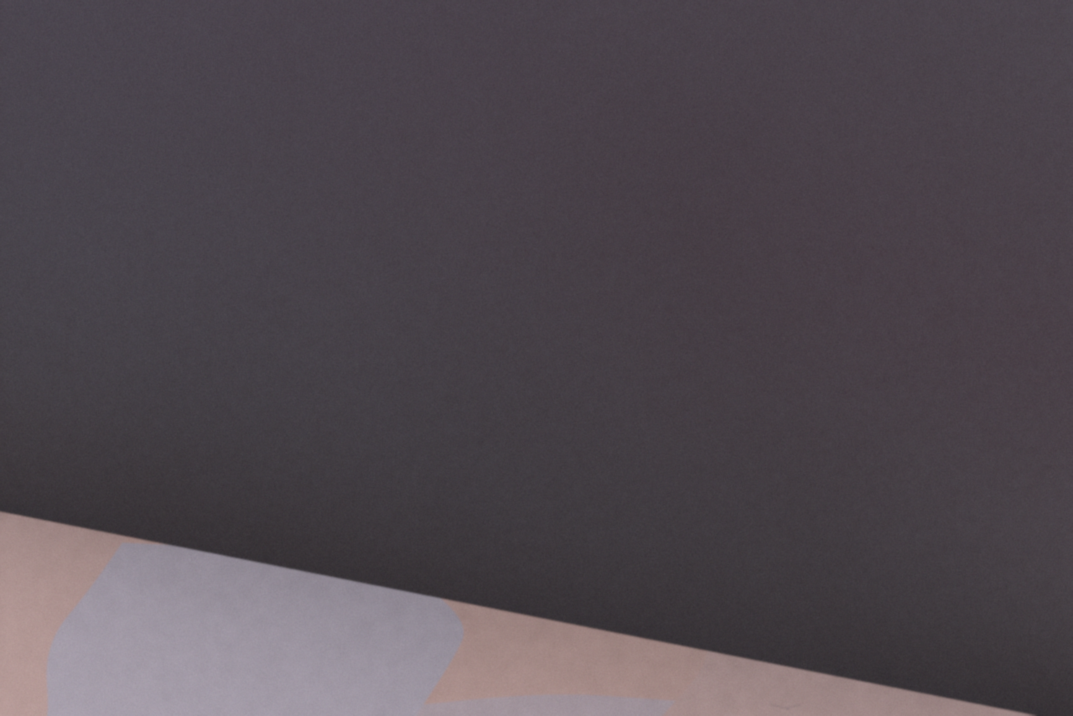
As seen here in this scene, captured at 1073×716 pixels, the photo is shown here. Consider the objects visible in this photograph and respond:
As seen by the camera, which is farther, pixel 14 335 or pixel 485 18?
pixel 14 335

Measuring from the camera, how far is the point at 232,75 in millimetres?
573

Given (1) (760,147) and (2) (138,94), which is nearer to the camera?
(1) (760,147)

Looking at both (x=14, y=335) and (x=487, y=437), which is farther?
(x=14, y=335)

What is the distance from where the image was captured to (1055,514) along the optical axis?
518mm

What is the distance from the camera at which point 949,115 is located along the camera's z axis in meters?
0.51

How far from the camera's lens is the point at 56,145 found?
1.955 feet

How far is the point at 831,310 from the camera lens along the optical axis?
0.53 m

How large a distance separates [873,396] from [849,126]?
0.05 meters

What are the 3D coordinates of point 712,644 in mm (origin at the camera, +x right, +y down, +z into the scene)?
(32, 52, 556)

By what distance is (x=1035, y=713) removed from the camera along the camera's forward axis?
0.53m

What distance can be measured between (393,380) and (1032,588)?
4.99 inches

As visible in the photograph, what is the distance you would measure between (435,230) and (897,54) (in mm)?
97

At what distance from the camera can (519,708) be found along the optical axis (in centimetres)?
53.1

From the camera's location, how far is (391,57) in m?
0.56

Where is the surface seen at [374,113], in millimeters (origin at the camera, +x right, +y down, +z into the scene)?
(-30, -45, 561)

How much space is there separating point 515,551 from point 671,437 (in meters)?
0.04

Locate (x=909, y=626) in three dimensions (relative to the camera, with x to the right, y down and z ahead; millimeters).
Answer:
(65, 47, 536)

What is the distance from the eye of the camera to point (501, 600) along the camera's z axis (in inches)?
22.62

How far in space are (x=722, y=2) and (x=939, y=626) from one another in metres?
0.11

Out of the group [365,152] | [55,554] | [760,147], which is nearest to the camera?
[760,147]

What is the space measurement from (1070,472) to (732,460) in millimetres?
62

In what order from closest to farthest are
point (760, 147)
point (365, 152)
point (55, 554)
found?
point (760, 147) < point (365, 152) < point (55, 554)
